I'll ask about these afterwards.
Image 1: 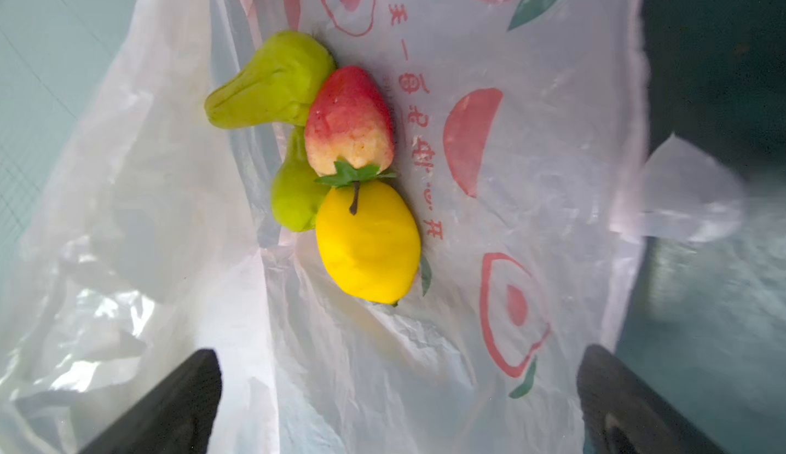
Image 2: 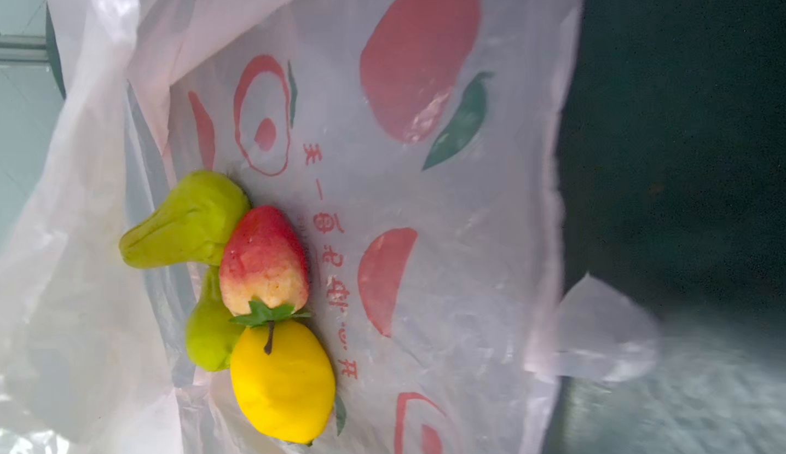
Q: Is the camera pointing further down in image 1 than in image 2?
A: yes
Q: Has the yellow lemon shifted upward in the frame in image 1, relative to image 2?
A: yes
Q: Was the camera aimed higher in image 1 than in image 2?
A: no
